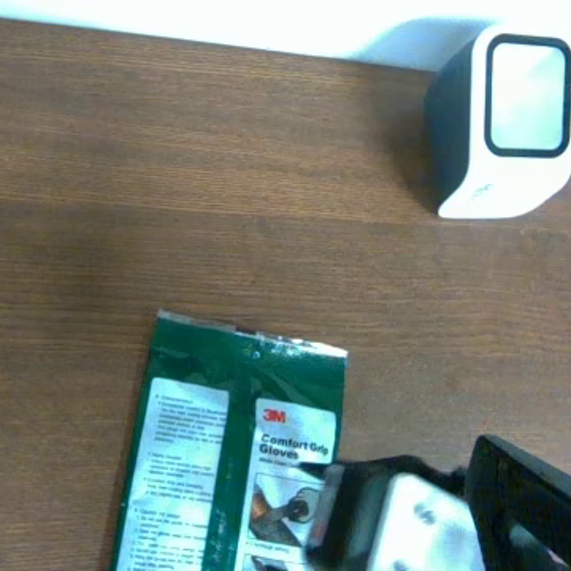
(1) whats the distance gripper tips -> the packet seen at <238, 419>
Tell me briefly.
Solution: Looks like 25.5 centimetres.
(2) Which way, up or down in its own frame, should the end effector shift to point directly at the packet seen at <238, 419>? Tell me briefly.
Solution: It's down in the gripper's frame.
